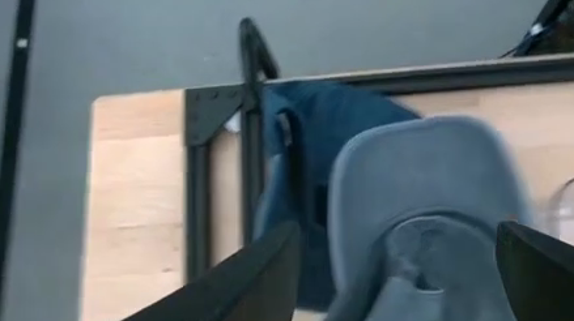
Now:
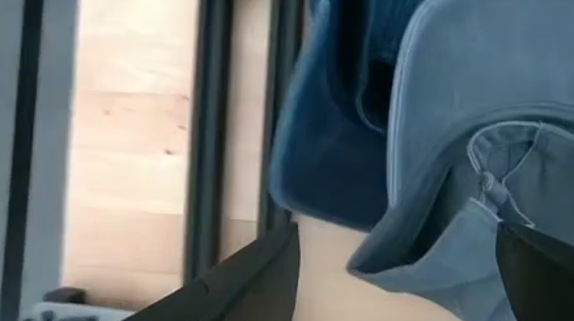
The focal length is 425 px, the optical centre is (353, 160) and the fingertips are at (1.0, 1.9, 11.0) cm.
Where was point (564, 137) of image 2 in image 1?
[452, 225]
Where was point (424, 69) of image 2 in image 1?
[352, 189]
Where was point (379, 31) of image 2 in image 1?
[317, 166]
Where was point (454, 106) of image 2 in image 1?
[376, 211]
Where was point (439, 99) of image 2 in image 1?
[366, 208]
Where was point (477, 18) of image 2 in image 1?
[384, 151]
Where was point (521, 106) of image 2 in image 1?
[421, 206]
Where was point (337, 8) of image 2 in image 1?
[286, 155]
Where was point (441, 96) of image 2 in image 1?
[367, 206]
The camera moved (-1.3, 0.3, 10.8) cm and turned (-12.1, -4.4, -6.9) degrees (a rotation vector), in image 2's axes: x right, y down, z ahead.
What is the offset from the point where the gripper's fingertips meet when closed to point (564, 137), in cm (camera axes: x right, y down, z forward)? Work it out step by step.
In image 1: (452, 225)
Lens distortion: small
Without the rotation = (452, 225) rotated by (12.1, 4.4, 6.9) degrees = (482, 149)
Parallax in x = 482 - 564 = -82 px
Pixels from centre = 482 - 353 = 129 px
Depth = (focal length * move right - pixels from centre * move ahead) / parallax = (425 * (-1.3) - 129 * 10.8) / (-82) = (-552.5 - 1393.2) / (-82) = -1945.7 / (-82) = 23.7 cm
Right of the camera = (x - centre x) * depth / focal length = (564 - 353) * 23.7 / 425 = 11.8 cm
Down from the camera = (y - centre y) * depth / focal length = (137 - 160) * 23.7 / 425 = -1.3 cm
From the fingertips = (right, down, depth) - fingertips = (11.8, -1.3, 23.7) - (1.0, 1.9, 11.0) = (10.8, -3.2, 12.7) cm
Between the fingers? no
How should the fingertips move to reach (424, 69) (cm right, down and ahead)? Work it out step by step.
In image 1: (352, 189)
Lens distortion: small
Without the rotation = (352, 189) rotated by (12.1, 4.4, 6.9) degrees = (387, 101)
Parallax in x = 387 - 424 = -37 px
Pixels from centre = 387 - 353 = 34 px
Depth = (focal length * move right - pixels from centre * move ahead) / parallax = (425 * (-1.3) - 34 * 10.8) / (-37) = (-552.5 - 367.2) / (-37) = -919.7 / (-37) = 24.9 cm
Right of the camera = (x - centre x) * depth / focal length = (424 - 353) * 24.9 / 425 = 4.2 cm
Down from the camera = (y - centre y) * depth / focal length = (69 - 160) * 24.9 / 425 = -5.3 cm
From the fingertips = (right, down, depth) - fingertips = (4.2, -5.3, 24.9) - (1.0, 1.9, 11.0) = (3.2, -7.2, 13.9) cm
Between the fingers? no
